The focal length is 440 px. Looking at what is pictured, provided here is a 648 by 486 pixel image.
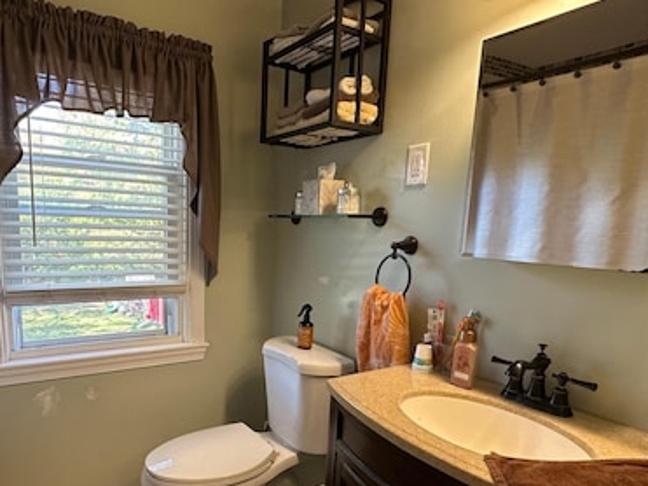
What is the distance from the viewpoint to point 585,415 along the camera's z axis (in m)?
1.09

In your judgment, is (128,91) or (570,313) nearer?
(570,313)

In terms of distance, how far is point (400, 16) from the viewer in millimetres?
1644

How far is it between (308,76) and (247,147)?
0.40m

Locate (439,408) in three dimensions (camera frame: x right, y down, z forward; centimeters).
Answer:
(30, 45, 117)

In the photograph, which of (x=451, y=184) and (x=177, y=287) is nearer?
(x=451, y=184)

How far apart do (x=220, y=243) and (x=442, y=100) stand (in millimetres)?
1094

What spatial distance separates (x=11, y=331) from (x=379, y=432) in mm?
1491

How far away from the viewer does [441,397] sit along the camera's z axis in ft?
3.90

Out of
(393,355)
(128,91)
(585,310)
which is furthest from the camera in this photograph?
(128,91)

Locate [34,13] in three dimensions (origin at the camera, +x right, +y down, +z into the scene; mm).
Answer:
(-1015, -780, 1522)

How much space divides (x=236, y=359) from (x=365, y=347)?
0.86 m

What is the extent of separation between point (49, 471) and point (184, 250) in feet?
3.65

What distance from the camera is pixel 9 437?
1.50 meters

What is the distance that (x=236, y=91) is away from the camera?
206cm

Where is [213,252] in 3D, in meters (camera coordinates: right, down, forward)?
(-0.51, 0.06, 1.92)

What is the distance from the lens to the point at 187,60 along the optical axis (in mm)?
1852

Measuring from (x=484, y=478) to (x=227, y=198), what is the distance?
161 centimetres

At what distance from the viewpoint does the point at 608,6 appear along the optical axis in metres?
1.14

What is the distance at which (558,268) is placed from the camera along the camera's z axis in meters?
1.19

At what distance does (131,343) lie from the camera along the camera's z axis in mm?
1825

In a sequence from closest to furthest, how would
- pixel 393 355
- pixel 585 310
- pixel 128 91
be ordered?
pixel 585 310 → pixel 393 355 → pixel 128 91

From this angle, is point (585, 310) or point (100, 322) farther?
point (100, 322)
